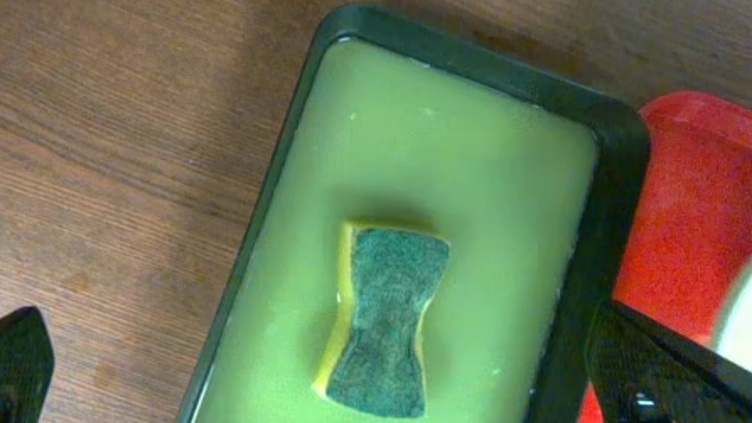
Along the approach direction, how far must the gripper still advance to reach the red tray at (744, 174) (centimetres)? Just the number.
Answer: 22.2
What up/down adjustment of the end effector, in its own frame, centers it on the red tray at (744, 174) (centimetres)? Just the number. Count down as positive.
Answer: 9.4
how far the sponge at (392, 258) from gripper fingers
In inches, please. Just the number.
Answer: 7.5
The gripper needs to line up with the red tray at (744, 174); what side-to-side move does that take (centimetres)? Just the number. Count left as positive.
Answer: -26.0
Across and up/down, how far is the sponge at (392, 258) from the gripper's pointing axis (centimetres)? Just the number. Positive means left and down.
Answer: (-3.5, 10.5)
